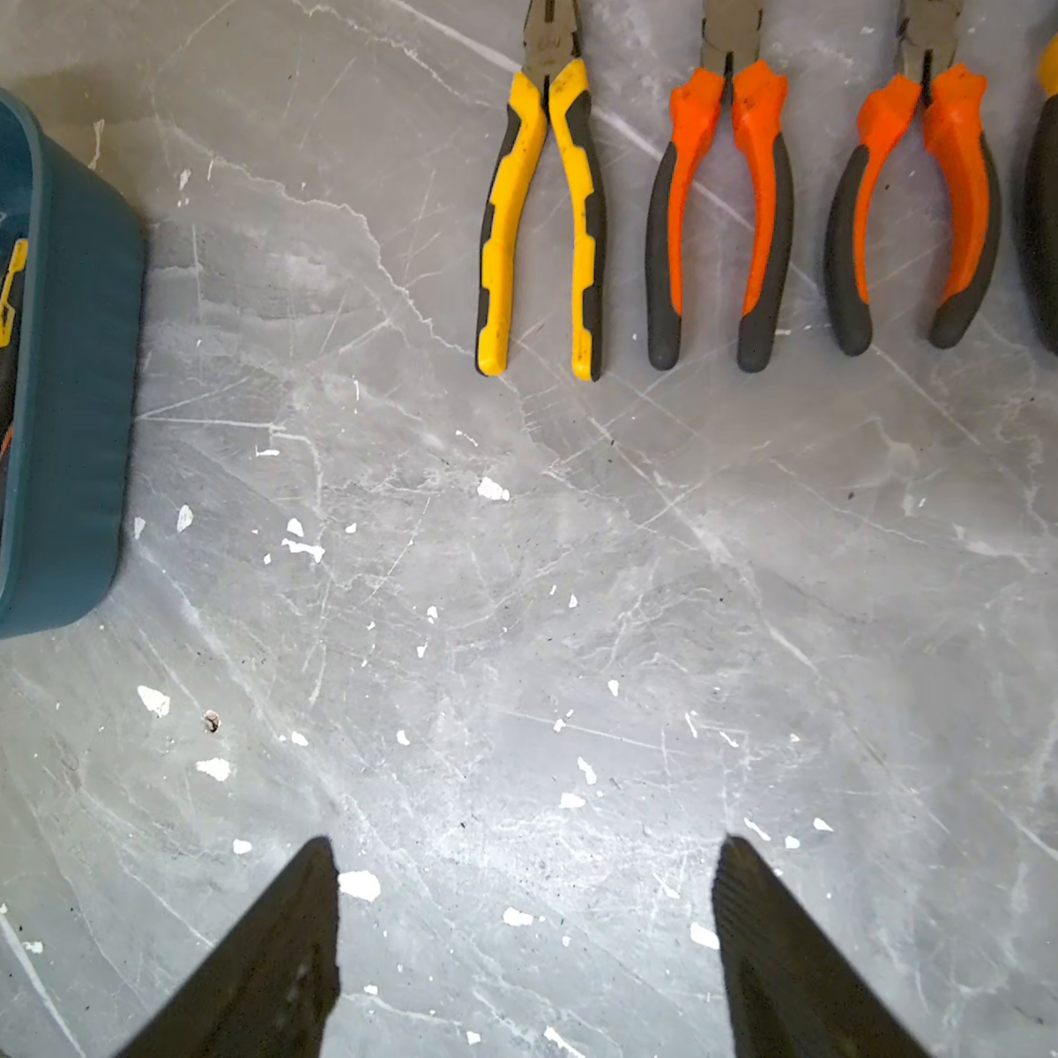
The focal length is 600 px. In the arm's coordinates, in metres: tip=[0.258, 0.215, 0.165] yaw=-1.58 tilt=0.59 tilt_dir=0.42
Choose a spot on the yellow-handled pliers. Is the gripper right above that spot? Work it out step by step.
Yellow-handled pliers: pixel (551, 82)
Going straight down, the gripper lands at: (620, 691)
Error right in the picture ≈ -0.025 m
Error up in the picture ≈ 0.237 m
Picture right, in the arm's axes = (cos(yaw), sin(yaw)) = (cos(-1.58), sin(-1.58)) = (-0.009, -1.000)
Picture up, in the arm's axes = (-sin(yaw), cos(yaw)) = (1.000, -0.009)
Move = error right × picture right + error up × picture up = -0.025 × (-0.009, -1.000) + 0.237 × (1.000, -0.009) = (0.237, 0.023) m
New position = tip + move = (0.258, 0.215) + (0.237, 0.023) = (0.495, 0.238) m
Length of the move = √(0.237² + 0.023²) = 0.238 m
Lined up (within 0.02 m)? 0.238 ≥ 0.02, so no
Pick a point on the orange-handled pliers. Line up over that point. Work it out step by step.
Orange-handled pliers: pixel (933, 82)
Going straight down, the gripper lands at: (620, 691)
Error right in the picture ≈ 0.114 m
Error up in the picture ≈ 0.209 m
Picture right, in the arm's axes = (cos(yaw), sin(yaw)) = (cos(-1.58), sin(-1.58)) = (-0.009, -1.000)
Picture up, in the arm's axes = (-sin(yaw), cos(yaw)) = (1.000, -0.009)
Move = error right × picture right + error up × picture up = 0.114 × (-0.009, -1.000) + 0.209 × (1.000, -0.009) = (0.208, -0.116) m
New position = tip + move = (0.258, 0.215) + (0.208, -0.116) = (0.466, 0.099) m
Length of the move = √(0.208² + (-0.116)²) = 0.238 m
Lined up before moving (within 0.02 m)? 0.238 ≥ 0.02, so no
